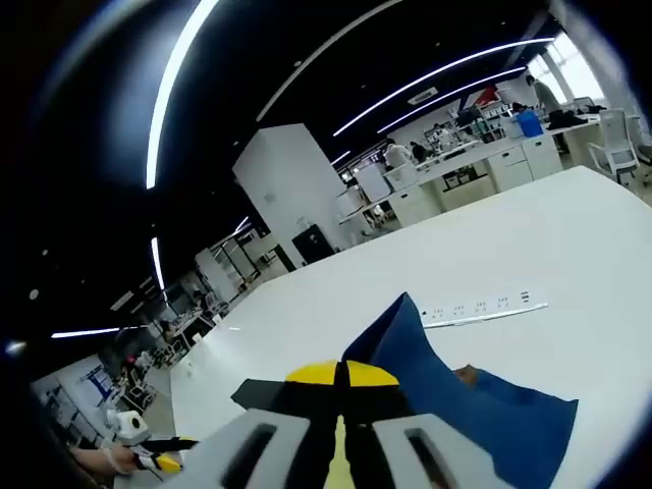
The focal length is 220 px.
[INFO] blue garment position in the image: [479, 402]
